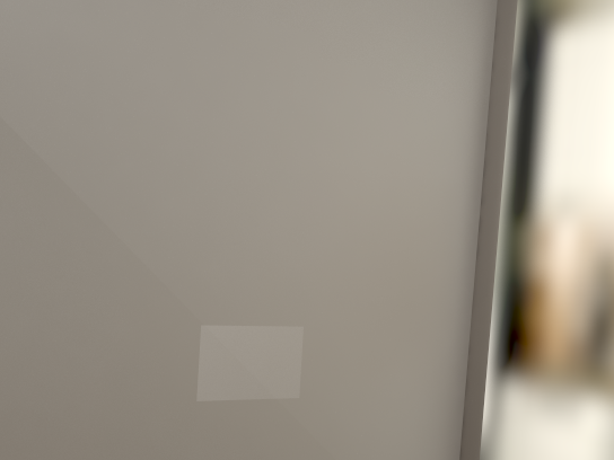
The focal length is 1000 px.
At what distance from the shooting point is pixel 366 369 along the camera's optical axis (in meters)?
4.28

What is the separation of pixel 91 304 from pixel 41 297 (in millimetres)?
193

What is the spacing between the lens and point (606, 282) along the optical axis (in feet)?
12.8

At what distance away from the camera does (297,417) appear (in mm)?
4103

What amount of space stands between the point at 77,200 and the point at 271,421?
1.20 m

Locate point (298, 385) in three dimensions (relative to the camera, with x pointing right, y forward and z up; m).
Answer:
(-0.04, 4.11, -0.64)

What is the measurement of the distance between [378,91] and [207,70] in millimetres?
802

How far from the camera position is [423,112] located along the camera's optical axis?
4407 millimetres

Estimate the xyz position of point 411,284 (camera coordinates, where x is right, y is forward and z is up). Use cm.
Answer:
(45, 439, -24)

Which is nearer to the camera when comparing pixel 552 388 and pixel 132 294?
pixel 132 294

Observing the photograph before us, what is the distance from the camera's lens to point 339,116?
4.19m

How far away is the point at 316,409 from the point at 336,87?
1.34 m

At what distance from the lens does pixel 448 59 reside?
4473mm

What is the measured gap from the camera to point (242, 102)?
13.0 feet

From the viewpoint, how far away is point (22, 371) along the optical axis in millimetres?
3516

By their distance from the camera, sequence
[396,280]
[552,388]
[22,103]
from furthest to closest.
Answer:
[396,280] → [552,388] → [22,103]

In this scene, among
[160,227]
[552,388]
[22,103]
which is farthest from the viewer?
[552,388]

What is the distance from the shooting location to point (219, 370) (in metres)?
3.92

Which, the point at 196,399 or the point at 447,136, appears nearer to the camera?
the point at 196,399

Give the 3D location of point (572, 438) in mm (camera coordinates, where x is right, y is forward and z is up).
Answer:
(1046, 3959, -821)

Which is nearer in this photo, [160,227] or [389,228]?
[160,227]

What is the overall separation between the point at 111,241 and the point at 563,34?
2039 millimetres

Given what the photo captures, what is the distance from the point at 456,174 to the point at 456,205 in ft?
0.46
